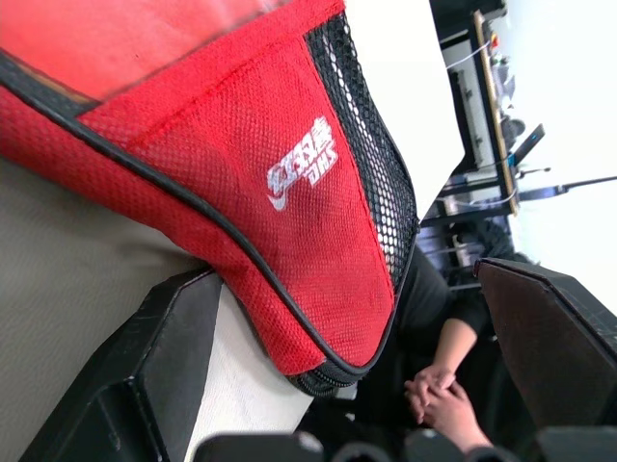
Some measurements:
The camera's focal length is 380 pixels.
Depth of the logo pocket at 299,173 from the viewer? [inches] 4.4 inches
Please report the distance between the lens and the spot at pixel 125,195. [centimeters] 7.1 centimeters
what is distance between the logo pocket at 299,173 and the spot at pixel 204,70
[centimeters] 3.8 centimeters
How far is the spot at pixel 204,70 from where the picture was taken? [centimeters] 8.4 centimeters
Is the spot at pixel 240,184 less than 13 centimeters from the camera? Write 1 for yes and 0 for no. 1
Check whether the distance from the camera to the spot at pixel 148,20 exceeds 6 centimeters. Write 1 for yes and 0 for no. 1
